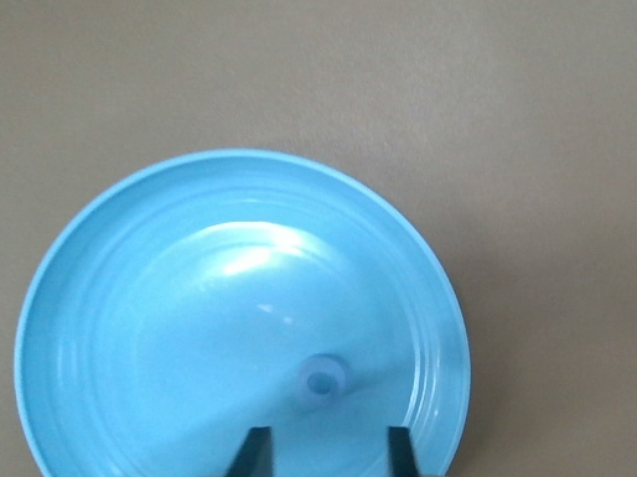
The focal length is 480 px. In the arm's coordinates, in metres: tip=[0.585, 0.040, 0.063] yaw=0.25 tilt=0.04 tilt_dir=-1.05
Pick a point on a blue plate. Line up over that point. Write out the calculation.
Blue plate: pixel (232, 291)
Going straight down, the gripper lands at: (335, 384)
Offset right in the picture ≈ -0.047 m
Offset up in the picture ≈ 0.045 m
Picture right, in the arm's axes = (cos(yaw), sin(yaw)) = (cos(0.25), sin(0.25)) = (0.969, 0.247)
Picture up, in the arm's axes = (-sin(yaw), cos(yaw)) = (-0.247, 0.969)
Move = offset right × picture right + offset up × picture up = -0.047 × (0.969, 0.247) + 0.045 × (-0.247, 0.969) = (-0.057, 0.032) m
Target = tip + move = (0.585, 0.040) + (-0.057, 0.032) = (0.528, 0.072) m
Distance to move = √((-0.057)² + 0.032²) = 0.065 m
Already lined up (within 0.02 m)? 0.065 ≥ 0.02, so no
